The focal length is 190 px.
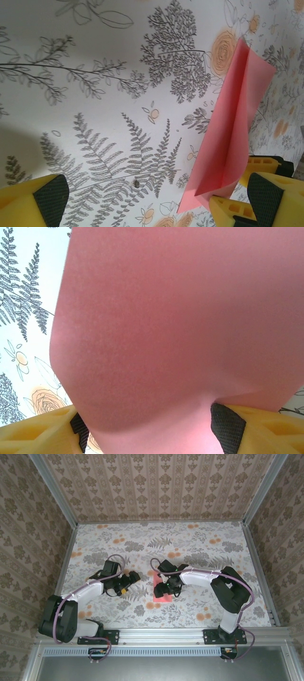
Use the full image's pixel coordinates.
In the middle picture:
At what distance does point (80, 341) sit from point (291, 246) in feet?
0.291

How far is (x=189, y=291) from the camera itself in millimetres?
74

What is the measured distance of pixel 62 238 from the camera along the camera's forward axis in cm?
8.7

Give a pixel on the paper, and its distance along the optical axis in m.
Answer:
(166,321), 0.080 m

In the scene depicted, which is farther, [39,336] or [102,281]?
[39,336]

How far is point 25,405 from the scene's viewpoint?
147mm

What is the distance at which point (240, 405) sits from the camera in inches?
3.30

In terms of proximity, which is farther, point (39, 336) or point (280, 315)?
point (39, 336)

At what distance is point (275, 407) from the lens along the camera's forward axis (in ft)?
0.261

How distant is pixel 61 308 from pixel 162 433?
8.0 centimetres

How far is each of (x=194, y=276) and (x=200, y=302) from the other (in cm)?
1.1

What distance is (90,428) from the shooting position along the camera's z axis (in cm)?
9.5

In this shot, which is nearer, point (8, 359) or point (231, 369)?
point (231, 369)

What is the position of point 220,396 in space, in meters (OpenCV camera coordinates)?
(0.032, 0.027, 0.087)

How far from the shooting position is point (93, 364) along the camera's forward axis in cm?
8.7

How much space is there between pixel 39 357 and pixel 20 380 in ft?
0.117

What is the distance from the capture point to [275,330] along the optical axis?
2.75 inches

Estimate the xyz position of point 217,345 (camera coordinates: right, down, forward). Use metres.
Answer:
(0.027, 0.002, 0.079)
